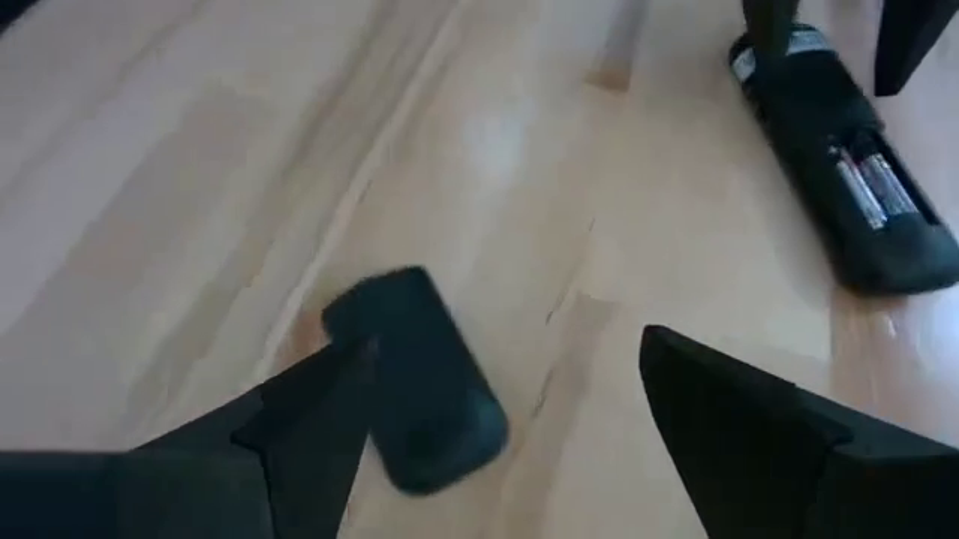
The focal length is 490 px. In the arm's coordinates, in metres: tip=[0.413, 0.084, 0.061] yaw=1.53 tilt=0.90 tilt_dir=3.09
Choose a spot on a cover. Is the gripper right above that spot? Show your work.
Cover: at (412, 379)
Spot straight below the gripper: (502, 423)
Gap right in the image ~ -0.031 m
Gap up in the image ~ 0.013 m
Image right, in the arm's axes = (cos(yaw), sin(yaw)) = (cos(1.53), sin(1.53)) = (0.041, 0.999)
Image up, in the arm's axes = (-sin(yaw), cos(yaw)) = (-0.999, 0.041)
Move = gap right * image right + gap up * image up = -0.031 * (0.041, 0.999) + 0.013 * (-0.999, 0.041) = (-0.014, -0.030) m
Target = tip + move = (0.413, 0.084) + (-0.014, -0.030) = (0.399, 0.054) m
Distance to move = sqrt((-0.014)**2 + (-0.030)**2) = 0.033 m
Lined up (within 0.02 m)? 0.033 >= 0.02, so no
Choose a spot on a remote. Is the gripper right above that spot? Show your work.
Remote: at (847, 171)
Spot straight below the gripper: (502, 423)
Gap right in the image ~ 0.140 m
Gap up in the image ~ 0.096 m
Image right, in the arm's axes = (cos(yaw), sin(yaw)) = (cos(1.53), sin(1.53)) = (0.041, 0.999)
Image up, in the arm's axes = (-sin(yaw), cos(yaw)) = (-0.999, 0.041)
Move = gap right * image right + gap up * image up = 0.140 * (0.041, 0.999) + 0.096 * (-0.999, 0.041) = (-0.090, 0.144) m
Target = tip + move = (0.413, 0.084) + (-0.090, 0.144) = (0.323, 0.228) m
Distance to move = sqrt((-0.090)**2 + 0.144**2) = 0.170 m
Lined up (within 0.02 m)? 0.170 >= 0.02, so no
